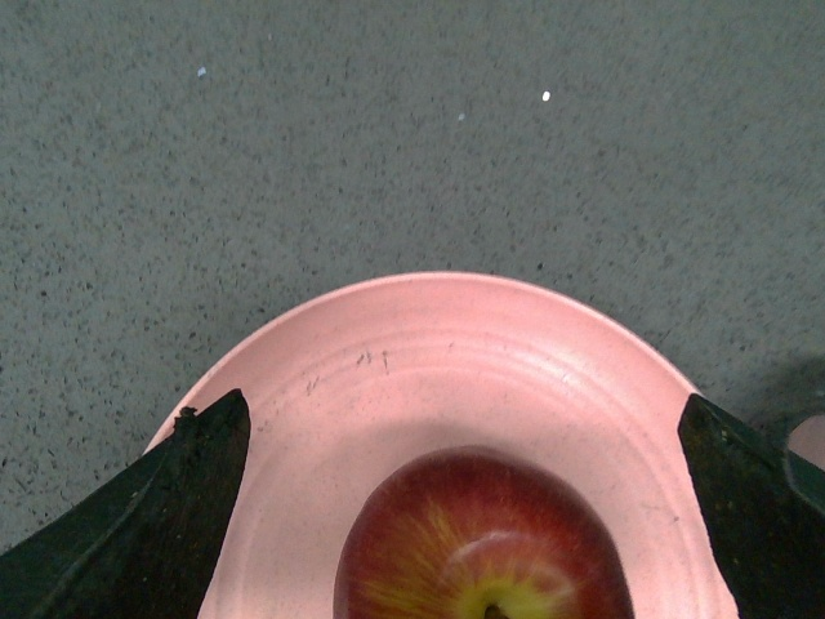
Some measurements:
Prompt: You're trying to reach the plate at column 388, row 370. Move left or right? Answer in a sentence.
Response: The answer is left.

Prompt: What is the forward (approach-axis) distance from the jaw tips to the plate at column 388, row 370 in centimetres? Tell me briefly.
Response: About 8.5 cm along the axis.

Prompt: From the wrist camera view, how far is the apple at column 471, row 534 from the fingertips in centimetres? Tell me briefly.
Response: approx 3.5 cm

